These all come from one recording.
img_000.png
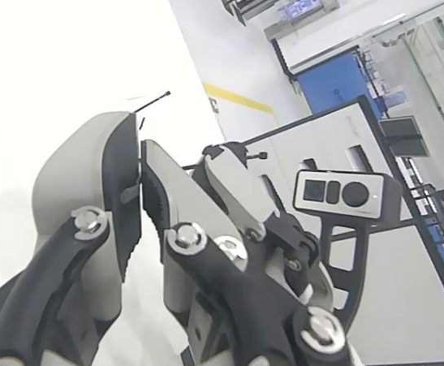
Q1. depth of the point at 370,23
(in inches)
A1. 133.7 inches.

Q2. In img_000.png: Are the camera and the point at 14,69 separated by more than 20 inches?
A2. No.

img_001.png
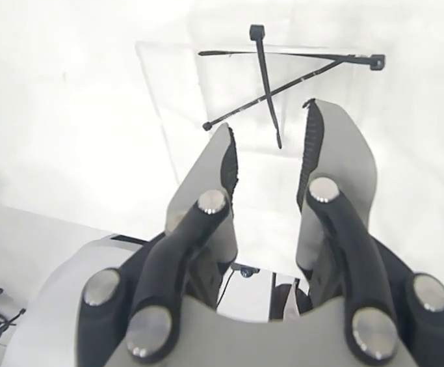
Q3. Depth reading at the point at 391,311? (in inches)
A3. 2.4 inches.

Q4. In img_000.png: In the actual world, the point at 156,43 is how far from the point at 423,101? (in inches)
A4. 172.6 inches.

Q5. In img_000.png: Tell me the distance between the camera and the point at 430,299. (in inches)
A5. 40.0 inches.

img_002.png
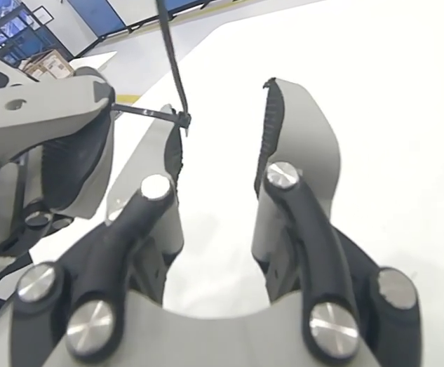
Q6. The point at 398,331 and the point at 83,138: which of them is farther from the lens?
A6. The point at 83,138.

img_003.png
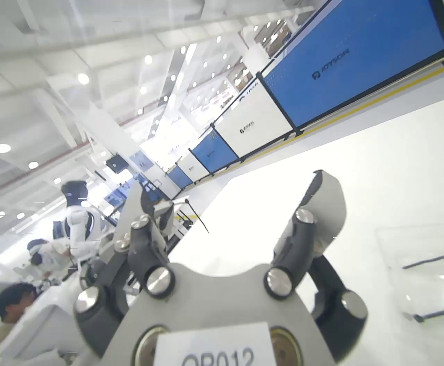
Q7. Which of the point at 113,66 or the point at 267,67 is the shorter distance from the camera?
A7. The point at 267,67.

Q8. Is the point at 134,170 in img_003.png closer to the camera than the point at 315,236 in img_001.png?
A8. No.

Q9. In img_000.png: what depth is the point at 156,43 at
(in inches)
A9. 21.1 inches.

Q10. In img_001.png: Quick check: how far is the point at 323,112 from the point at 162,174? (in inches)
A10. 6.0 inches.

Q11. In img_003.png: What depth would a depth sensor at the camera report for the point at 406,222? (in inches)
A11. 7.8 inches.

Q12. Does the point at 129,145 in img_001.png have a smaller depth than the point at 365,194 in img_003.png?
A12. Yes.

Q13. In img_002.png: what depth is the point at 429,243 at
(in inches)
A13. 8.1 inches.

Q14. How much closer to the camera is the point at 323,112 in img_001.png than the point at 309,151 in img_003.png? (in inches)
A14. 16.0 inches.

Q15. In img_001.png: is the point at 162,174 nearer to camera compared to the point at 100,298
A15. No.

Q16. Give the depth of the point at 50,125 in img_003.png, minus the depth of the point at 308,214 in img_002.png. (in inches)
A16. 151.5 inches.

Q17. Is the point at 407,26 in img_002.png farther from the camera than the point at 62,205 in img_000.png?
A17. Yes.

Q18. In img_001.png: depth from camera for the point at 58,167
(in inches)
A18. 10.8 inches.

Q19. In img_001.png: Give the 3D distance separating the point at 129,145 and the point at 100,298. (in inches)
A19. 6.4 inches.

